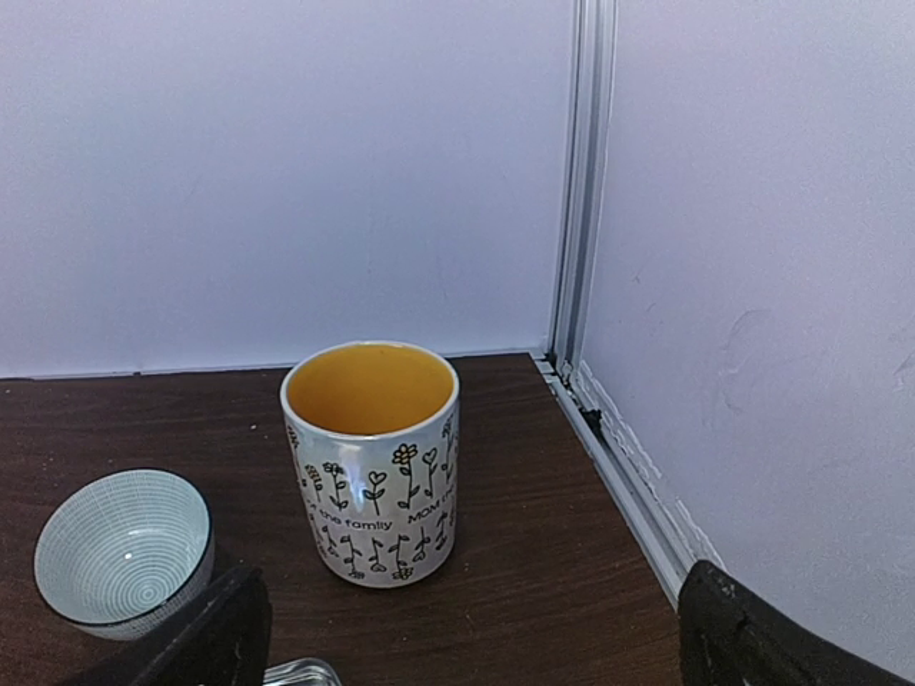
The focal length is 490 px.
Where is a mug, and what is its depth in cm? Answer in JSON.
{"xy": [369, 408], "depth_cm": 27.4}
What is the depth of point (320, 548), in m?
0.250
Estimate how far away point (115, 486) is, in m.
0.233
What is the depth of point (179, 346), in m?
0.466
